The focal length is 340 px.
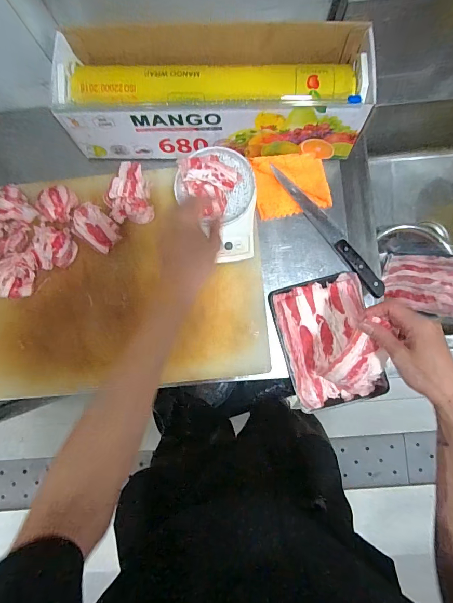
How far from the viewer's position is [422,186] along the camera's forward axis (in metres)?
0.967

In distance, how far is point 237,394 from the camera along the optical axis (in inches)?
33.79

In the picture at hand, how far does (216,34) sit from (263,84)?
0.416 feet

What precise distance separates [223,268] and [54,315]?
1.053 ft

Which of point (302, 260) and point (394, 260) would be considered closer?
point (302, 260)

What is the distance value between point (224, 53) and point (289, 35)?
11.0 centimetres

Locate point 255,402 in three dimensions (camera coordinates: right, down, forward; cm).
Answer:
(7.3, 25.2, 85.9)

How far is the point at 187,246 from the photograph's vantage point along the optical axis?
61.0cm

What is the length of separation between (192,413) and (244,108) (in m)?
0.663

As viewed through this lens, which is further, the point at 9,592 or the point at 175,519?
the point at 175,519

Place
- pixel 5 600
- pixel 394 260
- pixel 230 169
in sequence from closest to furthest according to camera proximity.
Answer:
pixel 5 600
pixel 230 169
pixel 394 260

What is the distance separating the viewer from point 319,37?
1.843 ft

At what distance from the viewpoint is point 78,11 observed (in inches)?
24.48

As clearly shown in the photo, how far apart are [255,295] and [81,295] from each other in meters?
0.320

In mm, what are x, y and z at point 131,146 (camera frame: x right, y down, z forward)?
(-173, -284, 628)

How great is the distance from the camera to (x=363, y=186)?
715 mm

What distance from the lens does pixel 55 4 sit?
59.0 cm

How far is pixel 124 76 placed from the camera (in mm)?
558

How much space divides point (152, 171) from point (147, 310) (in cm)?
26.3

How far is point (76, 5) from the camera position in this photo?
2.018 feet

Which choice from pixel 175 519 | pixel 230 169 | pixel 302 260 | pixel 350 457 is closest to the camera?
pixel 175 519

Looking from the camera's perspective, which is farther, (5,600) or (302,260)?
(302,260)

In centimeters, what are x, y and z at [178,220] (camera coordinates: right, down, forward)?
(-8.4, -14.2, 60.6)
